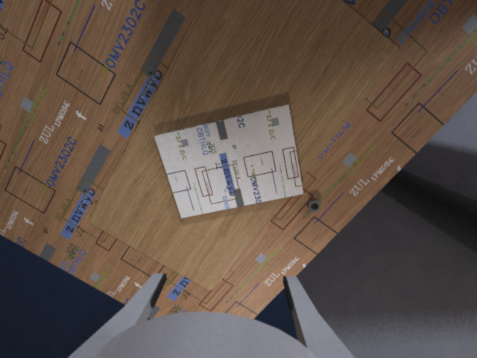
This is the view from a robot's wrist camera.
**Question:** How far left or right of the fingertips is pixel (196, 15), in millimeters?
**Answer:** left: 54

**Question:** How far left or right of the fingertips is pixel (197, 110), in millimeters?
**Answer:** left: 60

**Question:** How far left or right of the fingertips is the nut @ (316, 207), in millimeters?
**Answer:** right: 132

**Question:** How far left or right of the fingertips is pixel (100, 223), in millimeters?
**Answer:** left: 242

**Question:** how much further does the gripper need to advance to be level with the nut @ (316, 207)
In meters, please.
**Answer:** 0.250

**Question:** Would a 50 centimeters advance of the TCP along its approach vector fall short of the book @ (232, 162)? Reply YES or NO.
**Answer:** NO

